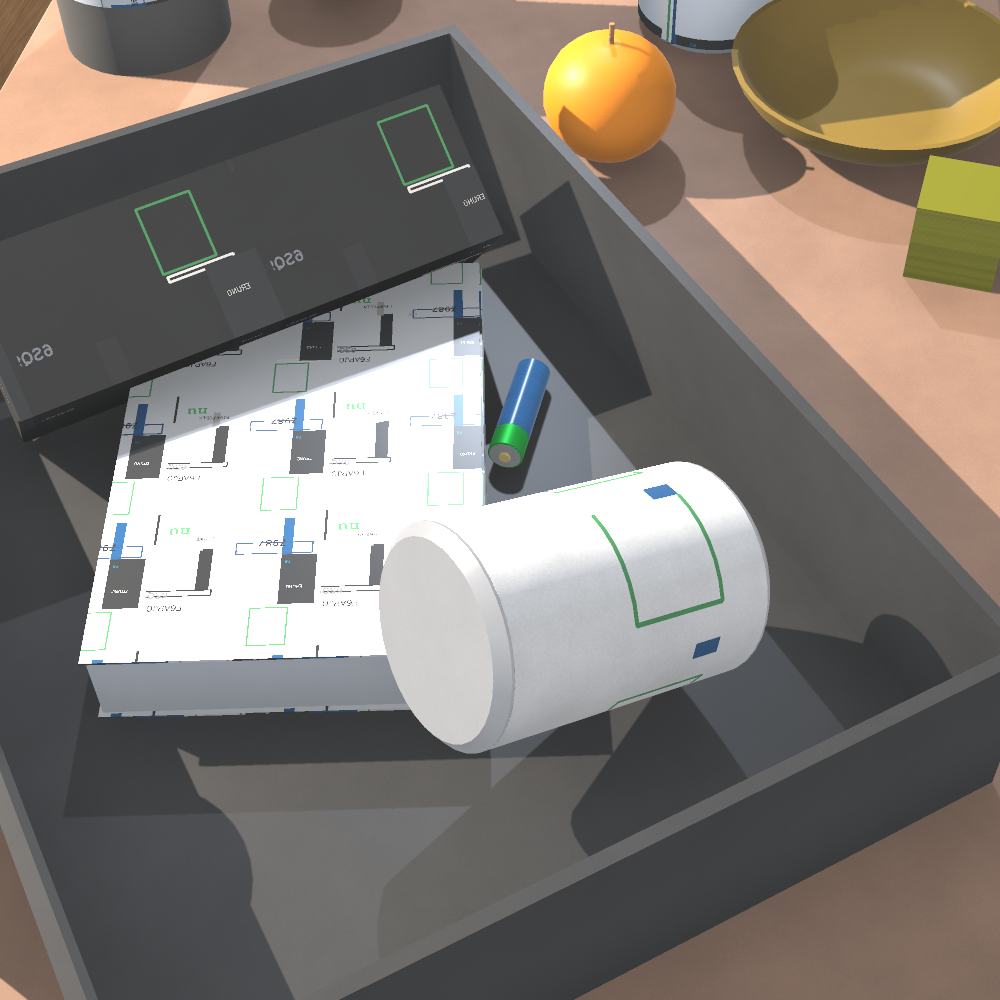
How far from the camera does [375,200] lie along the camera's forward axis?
649mm

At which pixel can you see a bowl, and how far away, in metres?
[873, 76], 0.826 metres

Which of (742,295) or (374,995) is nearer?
(374,995)

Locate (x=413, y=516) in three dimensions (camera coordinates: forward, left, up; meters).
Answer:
(0.595, 0.032, -0.006)

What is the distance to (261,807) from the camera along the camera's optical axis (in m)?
0.554

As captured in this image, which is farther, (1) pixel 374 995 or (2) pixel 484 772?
(2) pixel 484 772

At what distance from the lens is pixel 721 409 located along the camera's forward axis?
2.057 ft

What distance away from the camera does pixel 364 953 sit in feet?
1.698

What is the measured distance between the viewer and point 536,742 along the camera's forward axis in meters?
0.568

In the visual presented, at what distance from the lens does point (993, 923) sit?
1.714 feet

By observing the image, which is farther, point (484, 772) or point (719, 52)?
point (719, 52)

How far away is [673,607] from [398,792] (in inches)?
4.75

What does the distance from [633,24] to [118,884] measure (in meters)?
0.543

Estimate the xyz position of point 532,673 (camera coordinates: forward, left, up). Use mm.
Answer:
(481, -10, -51)

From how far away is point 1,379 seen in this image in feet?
1.992

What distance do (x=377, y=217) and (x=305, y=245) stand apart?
0.103 ft

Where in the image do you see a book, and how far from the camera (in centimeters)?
(285, 507), 60.0 centimeters

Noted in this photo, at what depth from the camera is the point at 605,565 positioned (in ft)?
1.634

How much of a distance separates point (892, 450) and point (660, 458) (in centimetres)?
9.4
